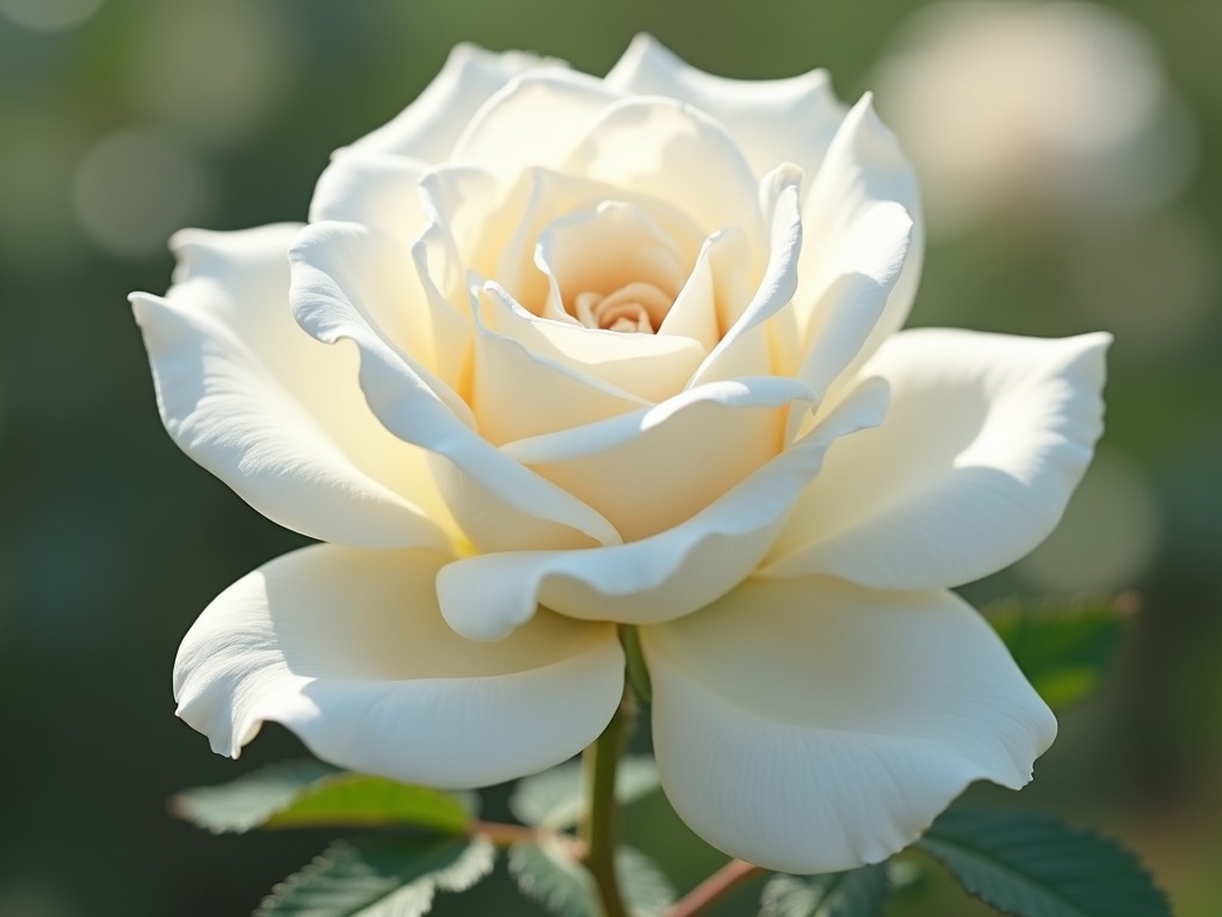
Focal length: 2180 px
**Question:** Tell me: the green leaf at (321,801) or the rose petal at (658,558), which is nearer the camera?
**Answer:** rose petal

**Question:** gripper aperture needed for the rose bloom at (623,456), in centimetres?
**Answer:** 10.0

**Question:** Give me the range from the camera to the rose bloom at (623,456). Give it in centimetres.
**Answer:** 23.1

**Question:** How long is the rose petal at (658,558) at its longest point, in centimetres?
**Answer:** 4.9

